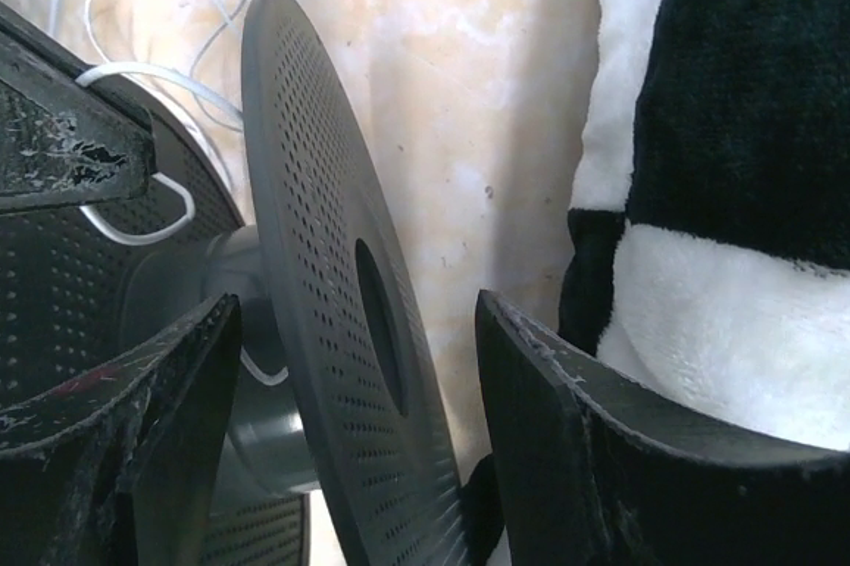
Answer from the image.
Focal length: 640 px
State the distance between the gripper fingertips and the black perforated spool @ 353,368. Approx. 3.0 centimeters.
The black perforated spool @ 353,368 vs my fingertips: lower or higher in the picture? Lower.
